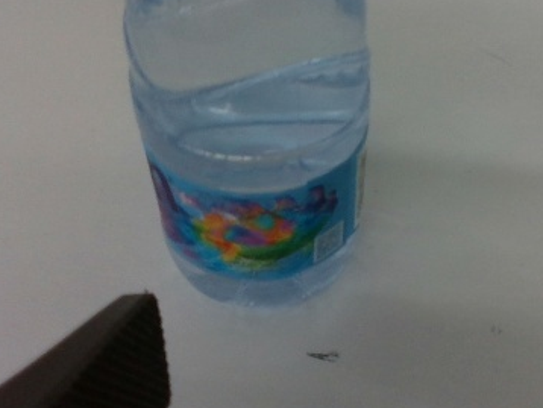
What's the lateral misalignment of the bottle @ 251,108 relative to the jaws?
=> 3 cm to the left
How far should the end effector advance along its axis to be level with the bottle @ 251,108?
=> 6 cm
